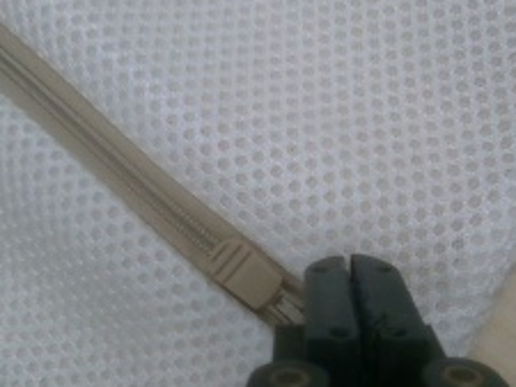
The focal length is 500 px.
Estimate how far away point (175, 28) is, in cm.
13.5
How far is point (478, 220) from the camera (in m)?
0.115
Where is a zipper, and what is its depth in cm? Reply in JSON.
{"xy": [239, 269], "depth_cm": 10.4}
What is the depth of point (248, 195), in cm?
11.1
